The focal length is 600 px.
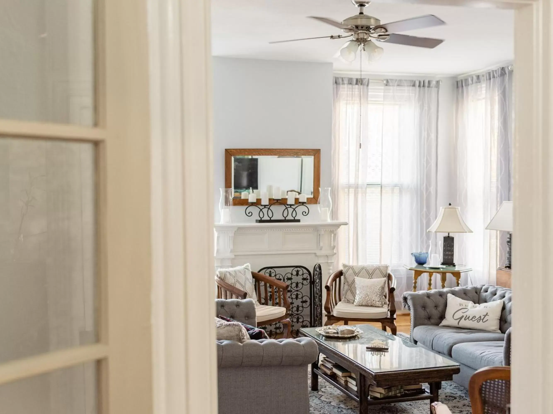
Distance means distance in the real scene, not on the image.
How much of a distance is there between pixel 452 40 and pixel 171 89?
4.96 meters

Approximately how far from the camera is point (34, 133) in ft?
3.25

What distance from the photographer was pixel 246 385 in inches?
133

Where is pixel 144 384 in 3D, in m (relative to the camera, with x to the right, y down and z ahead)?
(-0.25, 0.34, 1.13)

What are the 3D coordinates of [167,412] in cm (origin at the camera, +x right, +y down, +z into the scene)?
(-22, 41, 118)

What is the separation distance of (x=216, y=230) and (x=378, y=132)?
2436 mm

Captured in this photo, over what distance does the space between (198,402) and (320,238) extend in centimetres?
539

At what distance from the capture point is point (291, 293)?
21.3 ft

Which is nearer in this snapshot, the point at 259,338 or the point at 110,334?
the point at 110,334

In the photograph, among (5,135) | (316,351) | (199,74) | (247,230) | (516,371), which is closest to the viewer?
(5,135)

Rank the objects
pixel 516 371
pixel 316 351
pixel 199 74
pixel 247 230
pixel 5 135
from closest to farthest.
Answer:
1. pixel 5 135
2. pixel 199 74
3. pixel 516 371
4. pixel 316 351
5. pixel 247 230

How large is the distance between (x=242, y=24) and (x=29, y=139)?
415cm

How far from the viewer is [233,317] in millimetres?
4735

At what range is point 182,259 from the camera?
1.18 meters

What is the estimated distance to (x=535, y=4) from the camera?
158 centimetres

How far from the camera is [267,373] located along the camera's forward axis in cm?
340

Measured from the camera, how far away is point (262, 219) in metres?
6.47

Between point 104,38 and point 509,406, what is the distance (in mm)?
1958

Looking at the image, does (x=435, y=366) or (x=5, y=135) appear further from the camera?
(x=435, y=366)

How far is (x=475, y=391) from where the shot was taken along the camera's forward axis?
7.91 feet

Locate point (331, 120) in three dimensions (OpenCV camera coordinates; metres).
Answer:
(0.61, -0.96, 6.67)

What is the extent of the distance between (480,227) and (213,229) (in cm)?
650

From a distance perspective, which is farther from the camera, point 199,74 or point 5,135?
point 199,74
